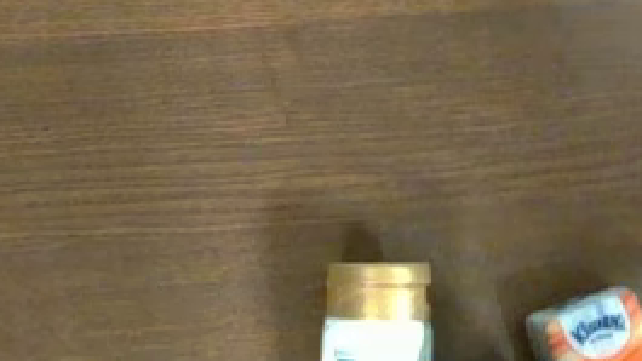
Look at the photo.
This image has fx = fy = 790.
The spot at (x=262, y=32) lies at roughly 41.1 cm from the camera.
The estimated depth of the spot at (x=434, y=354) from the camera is 40.6 cm.
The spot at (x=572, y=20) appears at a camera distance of 44.6 cm.
